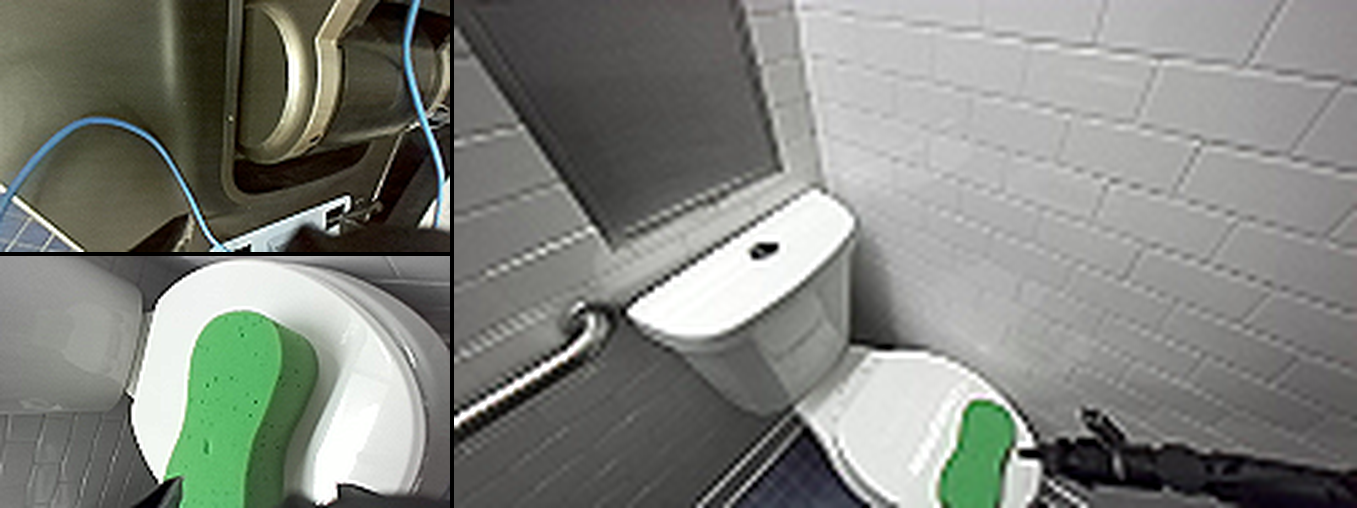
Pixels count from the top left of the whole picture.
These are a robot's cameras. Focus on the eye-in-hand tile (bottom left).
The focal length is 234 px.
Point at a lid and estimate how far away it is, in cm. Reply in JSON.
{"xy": [354, 391], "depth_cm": 19.0}
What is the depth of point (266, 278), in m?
0.27
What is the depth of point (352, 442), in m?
0.19
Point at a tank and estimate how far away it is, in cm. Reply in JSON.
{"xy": [60, 329], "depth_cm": 47.4}
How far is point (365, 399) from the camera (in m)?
0.18
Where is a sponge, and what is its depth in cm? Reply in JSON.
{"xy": [234, 410], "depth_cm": 21.8}
